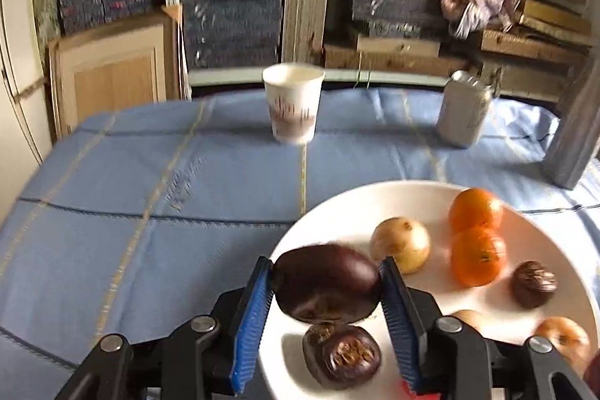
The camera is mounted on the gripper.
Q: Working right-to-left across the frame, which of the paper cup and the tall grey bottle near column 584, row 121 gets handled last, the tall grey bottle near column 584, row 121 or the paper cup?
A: the paper cup
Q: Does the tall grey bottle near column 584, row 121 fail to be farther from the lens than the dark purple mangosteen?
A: no
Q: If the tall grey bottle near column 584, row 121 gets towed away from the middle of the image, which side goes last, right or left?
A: left
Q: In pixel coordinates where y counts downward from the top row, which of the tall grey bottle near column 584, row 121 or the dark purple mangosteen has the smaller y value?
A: the tall grey bottle
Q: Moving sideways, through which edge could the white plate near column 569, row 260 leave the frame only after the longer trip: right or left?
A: left
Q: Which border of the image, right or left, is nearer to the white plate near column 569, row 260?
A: right
